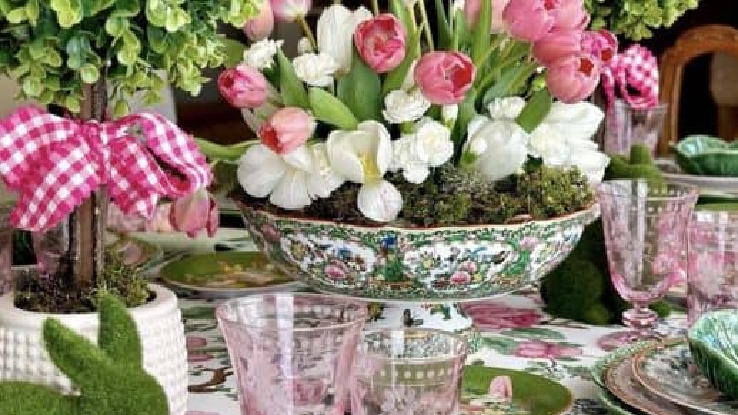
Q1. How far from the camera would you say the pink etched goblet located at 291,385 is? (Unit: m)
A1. about 1.51 m

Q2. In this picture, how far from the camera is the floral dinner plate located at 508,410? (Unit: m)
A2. about 1.75 m

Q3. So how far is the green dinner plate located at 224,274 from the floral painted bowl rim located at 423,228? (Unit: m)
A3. about 0.48 m

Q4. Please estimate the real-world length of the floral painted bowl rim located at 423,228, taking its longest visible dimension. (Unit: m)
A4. about 0.33 m

